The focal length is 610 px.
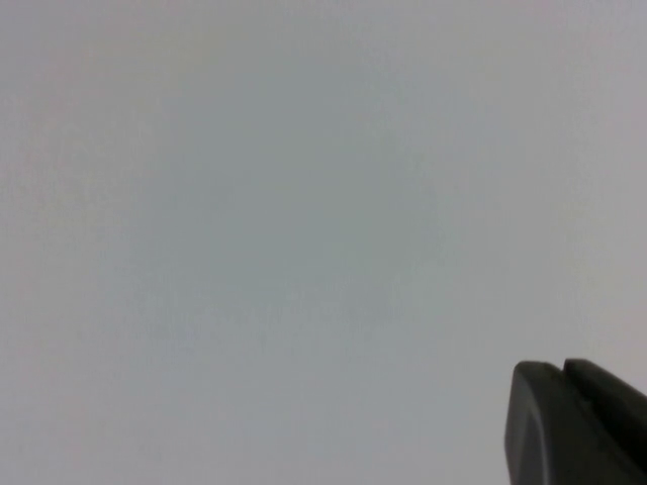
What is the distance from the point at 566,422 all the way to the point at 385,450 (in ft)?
1.283

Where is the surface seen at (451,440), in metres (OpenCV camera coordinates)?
(0.098, 0.142, 0.456)

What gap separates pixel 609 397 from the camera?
9.5 cm

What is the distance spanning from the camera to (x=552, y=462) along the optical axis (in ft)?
0.257

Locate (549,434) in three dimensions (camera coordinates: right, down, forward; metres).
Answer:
(0.032, 0.026, 0.086)

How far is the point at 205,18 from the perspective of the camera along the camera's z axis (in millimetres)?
418

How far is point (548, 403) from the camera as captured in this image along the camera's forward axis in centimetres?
9.2

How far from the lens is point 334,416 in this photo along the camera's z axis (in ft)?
1.503

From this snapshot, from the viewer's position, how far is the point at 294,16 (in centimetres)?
41.9

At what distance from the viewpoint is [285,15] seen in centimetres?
41.9

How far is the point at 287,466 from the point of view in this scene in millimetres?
459

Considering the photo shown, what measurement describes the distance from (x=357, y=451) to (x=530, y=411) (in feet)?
1.243

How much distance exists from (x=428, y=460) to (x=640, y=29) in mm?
338

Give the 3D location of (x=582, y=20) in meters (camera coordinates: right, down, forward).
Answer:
(0.178, -0.156, 0.417)

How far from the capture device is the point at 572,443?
8.1cm
